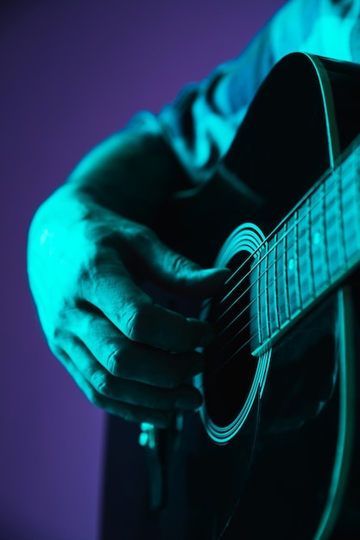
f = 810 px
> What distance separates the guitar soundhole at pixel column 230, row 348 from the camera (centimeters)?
45.7 cm.
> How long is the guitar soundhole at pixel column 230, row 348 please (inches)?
3.9 in.
